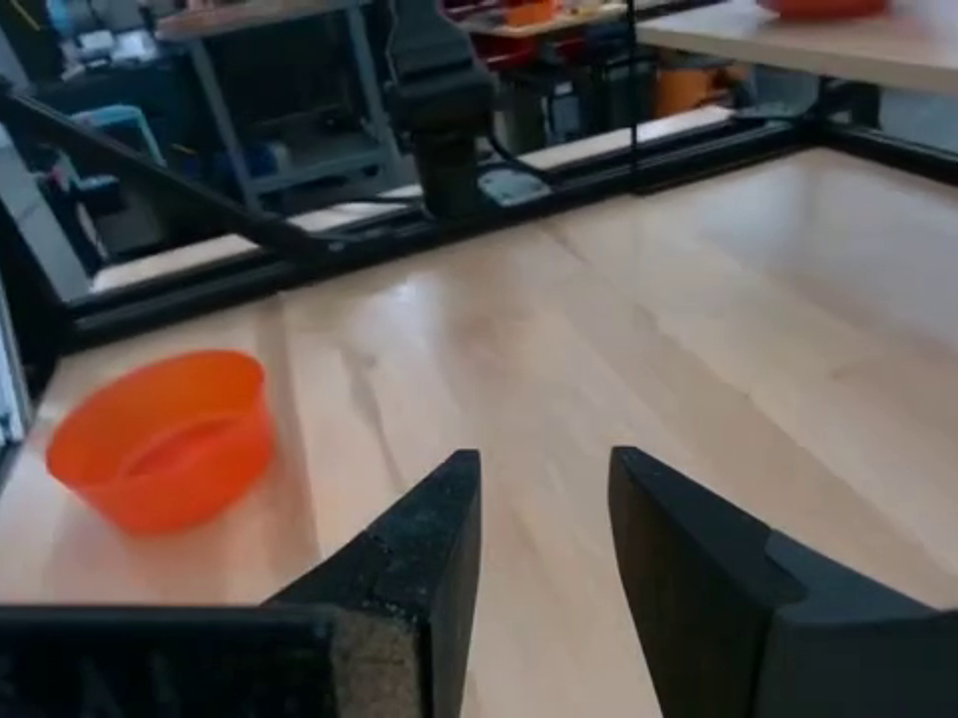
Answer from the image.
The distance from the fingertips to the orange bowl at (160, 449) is 340 millimeters.
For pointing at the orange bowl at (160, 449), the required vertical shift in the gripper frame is down.
